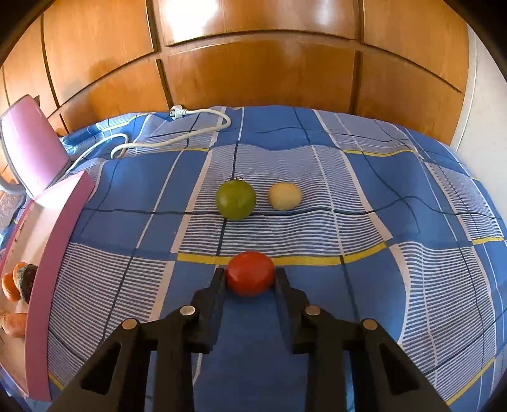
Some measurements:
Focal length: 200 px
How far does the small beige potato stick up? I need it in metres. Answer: It's 0.016 m tall.
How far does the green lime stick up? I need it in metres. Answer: I'd say 0.024 m.
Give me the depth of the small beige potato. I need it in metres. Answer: It's roughly 0.157 m from the lens.
